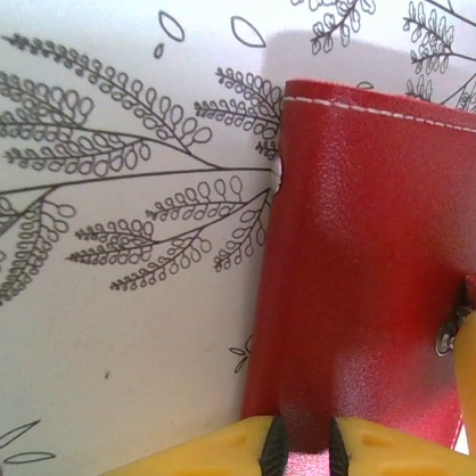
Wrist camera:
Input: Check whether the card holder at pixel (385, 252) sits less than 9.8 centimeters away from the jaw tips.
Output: yes
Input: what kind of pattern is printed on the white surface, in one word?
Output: leaves
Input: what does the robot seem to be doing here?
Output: it seems to be gripping or reaching for the red leather-look item.
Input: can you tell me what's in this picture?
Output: a red leather-look item with pale stitching lies on a white surface printed with black leafy branches, with yellow gripper fingers at the bottom edge.
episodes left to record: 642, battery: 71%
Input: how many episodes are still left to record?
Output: 642 episodes
